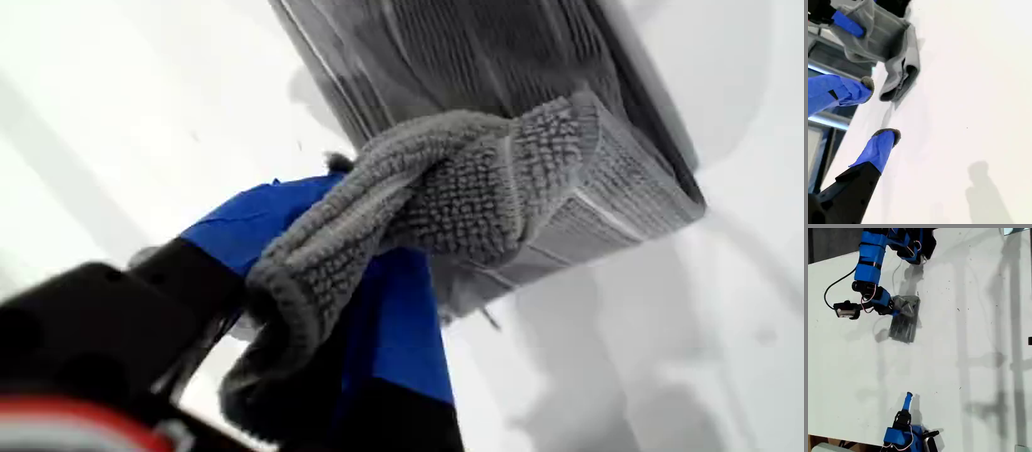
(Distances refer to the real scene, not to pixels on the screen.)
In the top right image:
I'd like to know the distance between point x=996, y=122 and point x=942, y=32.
18.6 cm
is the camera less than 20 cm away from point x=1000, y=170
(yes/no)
yes
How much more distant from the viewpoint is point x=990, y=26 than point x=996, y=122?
4.4 cm
